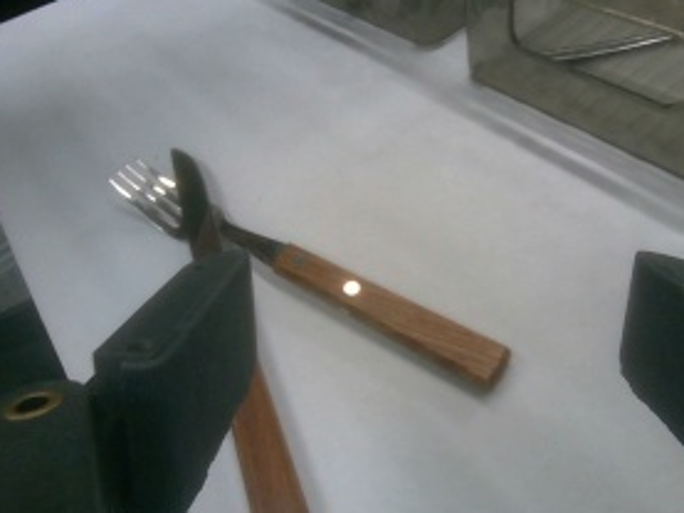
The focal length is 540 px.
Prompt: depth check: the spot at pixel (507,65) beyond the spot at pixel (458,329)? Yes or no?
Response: Yes

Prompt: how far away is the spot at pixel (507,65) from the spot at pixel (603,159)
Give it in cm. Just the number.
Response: 6.5

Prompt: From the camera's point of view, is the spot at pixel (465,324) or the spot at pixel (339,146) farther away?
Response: spot at pixel (339,146)

